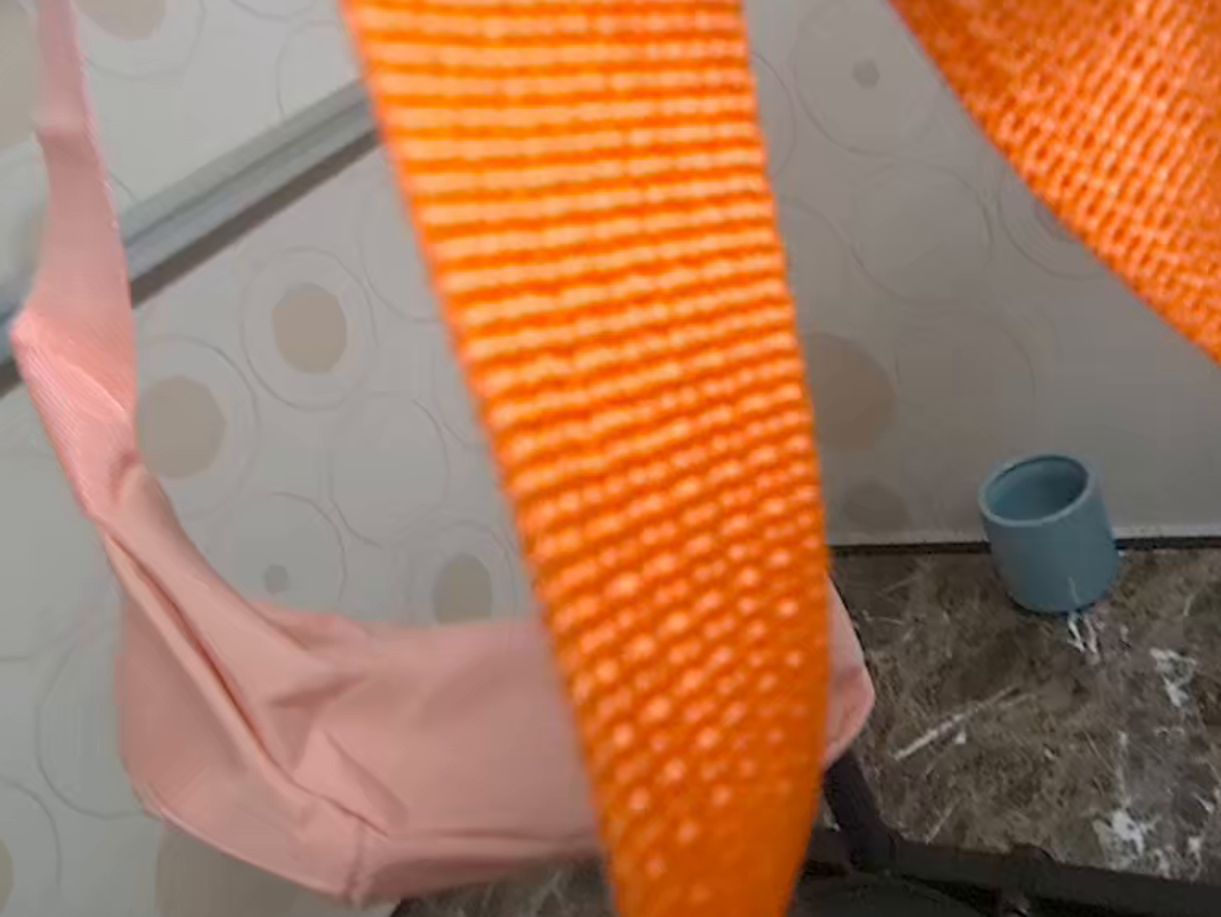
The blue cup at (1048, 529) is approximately seventy-five millimetres in width.
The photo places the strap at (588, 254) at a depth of sixty-five millimetres.
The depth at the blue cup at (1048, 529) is six hundred sixty millimetres.
